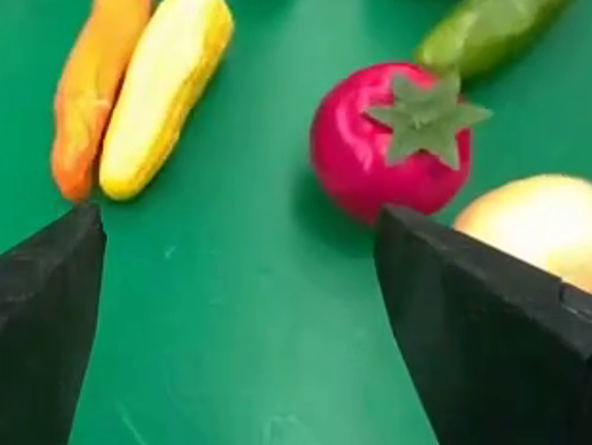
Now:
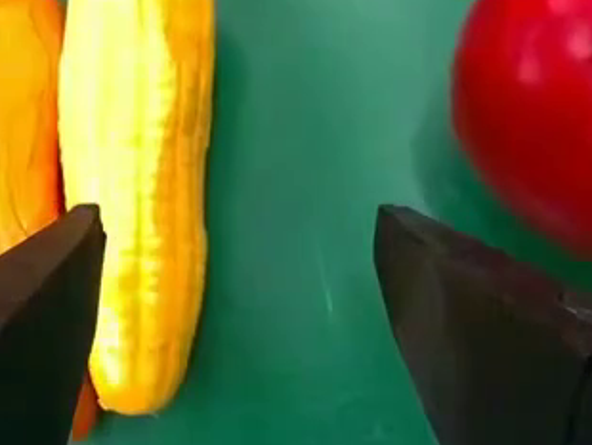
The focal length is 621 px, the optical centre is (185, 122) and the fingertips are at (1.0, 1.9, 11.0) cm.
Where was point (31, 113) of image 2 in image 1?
[120, 47]
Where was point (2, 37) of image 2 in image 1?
[118, 6]
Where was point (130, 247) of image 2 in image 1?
[150, 116]
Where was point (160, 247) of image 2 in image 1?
[161, 123]
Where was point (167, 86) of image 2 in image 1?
[193, 63]
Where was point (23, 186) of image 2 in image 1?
[105, 75]
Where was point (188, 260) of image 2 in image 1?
[169, 137]
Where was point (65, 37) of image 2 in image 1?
[151, 21]
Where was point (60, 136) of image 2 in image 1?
[129, 63]
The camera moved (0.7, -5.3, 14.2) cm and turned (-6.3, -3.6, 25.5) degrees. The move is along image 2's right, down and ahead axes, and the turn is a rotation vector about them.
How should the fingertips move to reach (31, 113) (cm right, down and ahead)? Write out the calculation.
Match in image 1: (120, 47)
Lens distortion: small
With the camera's turn undone = (120, 47) rotated by (6.3, 3.6, -25.5) degrees = (116, 7)
Shift in y = 7 - 113 = -106 px
Pixels from centre = 7 - 122 = -115 px
Depth = (focal length · move down - pixels from centre · move ahead) / shift = (621 · (-5.3) - (-115) · 14.2) / (-106) = (-3291.3 - (-1633)) / (-106) = -1658.3 / (-106) = 15.6 cm
Right of the camera = (x - centre x) · depth / focal length = (31 - 185) · 15.6 / 621 = -3.9 cm
Down from the camera = (y - centre y) · depth / focal length = (113 - 122) · 15.6 / 621 = -0.2 cm
Offset = (right, down, depth) - fingertips = (-3.9, -0.2, 15.6) - (1.0, 1.9, 11.0) = (-4.9, -2.1, 4.6) cm
Between the fingers? no
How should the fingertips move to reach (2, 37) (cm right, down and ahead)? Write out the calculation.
Match in image 1: (118, 6)
Lens distortion: small
With the camera's turn undone = (118, 6) rotated by (6.3, 3.6, -25.5) degrees = (96, -30)
Shift in x = 96 - 2 = 94 px
Pixels from centre = 96 - 185 = -89 px
Depth = (focal length · move right - pixels from centre · move ahead) / shift = (621 · 0.7 - (-89) · 14.2) / 94 = (434.7 - (-1263.8)) / 94 = 1698.5 / 94 = 18.1 cm
Right of the camera = (x - centre x) · depth / focal length = (2 - 185) · 18.1 / 621 = -5.3 cm
Down from the camera = (y - centre y) · depth / focal length = (37 - 122) · 18.1 / 621 = -2.5 cm
Offset = (right, down, depth) - fingertips = (-5.3, -2.5, 18.1) - (1.0, 1.9, 11.0) = (-6.3, -4.4, 7.1) cm
Between the fingers? no
